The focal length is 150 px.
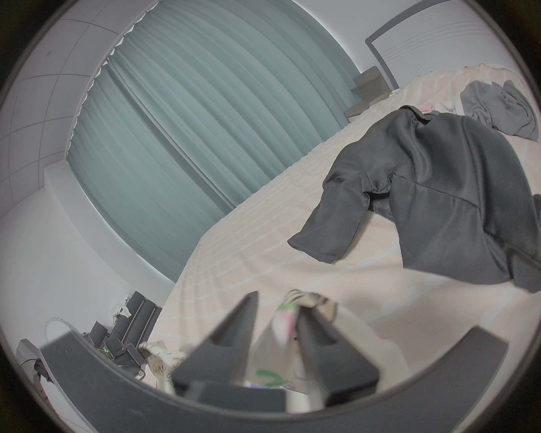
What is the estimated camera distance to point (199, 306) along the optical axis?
1.244 feet

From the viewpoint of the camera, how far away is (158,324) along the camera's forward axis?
1.614 ft

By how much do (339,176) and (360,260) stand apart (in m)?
0.17

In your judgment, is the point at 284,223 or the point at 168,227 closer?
the point at 284,223

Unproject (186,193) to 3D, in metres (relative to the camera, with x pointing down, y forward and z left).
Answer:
(-0.215, 1.277, 0.805)

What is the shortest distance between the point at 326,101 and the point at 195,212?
159.4 cm

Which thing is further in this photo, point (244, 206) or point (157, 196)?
point (157, 196)

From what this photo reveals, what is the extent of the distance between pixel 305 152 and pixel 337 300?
1199 mm

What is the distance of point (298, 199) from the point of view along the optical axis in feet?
1.58

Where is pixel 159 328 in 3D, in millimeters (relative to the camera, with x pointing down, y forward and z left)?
(505, 449, 497)

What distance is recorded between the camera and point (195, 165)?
3.814 ft

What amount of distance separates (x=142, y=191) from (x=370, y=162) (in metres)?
1.88

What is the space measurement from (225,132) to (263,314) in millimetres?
1241

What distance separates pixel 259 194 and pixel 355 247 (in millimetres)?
751

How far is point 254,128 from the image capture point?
3.475 ft

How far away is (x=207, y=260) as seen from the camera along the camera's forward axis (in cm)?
65.6

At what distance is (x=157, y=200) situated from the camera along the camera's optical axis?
1.30m

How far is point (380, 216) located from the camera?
216mm

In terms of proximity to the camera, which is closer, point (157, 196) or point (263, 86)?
point (263, 86)

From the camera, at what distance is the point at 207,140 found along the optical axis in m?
1.08

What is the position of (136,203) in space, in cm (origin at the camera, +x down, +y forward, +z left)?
(-14.1, 130.6, 154.7)

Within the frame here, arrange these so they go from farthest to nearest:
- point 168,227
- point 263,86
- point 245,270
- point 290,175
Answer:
point 168,227, point 263,86, point 290,175, point 245,270

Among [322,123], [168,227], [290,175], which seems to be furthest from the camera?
[168,227]
